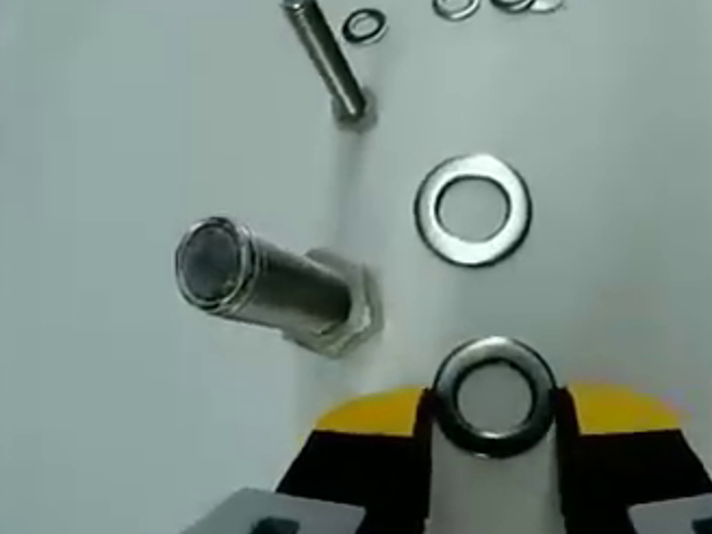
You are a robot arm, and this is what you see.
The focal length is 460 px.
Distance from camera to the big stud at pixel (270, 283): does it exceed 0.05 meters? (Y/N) Y
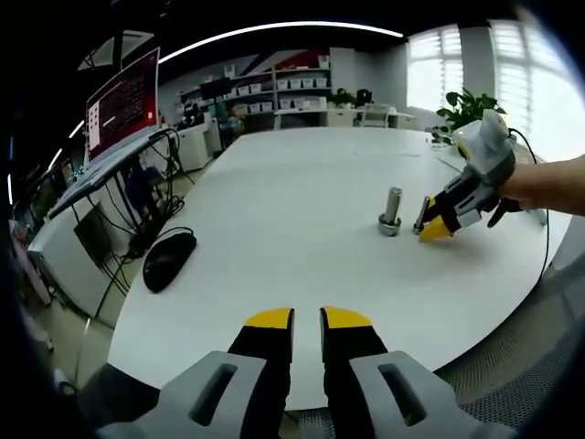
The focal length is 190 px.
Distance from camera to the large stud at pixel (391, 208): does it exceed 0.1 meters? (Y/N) Y
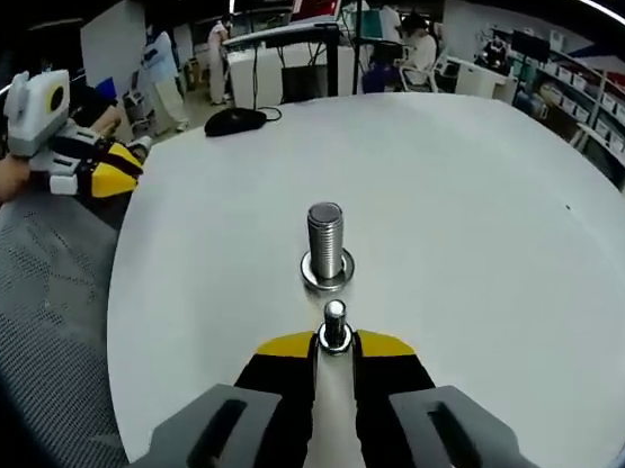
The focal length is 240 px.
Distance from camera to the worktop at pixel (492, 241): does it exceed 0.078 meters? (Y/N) Y
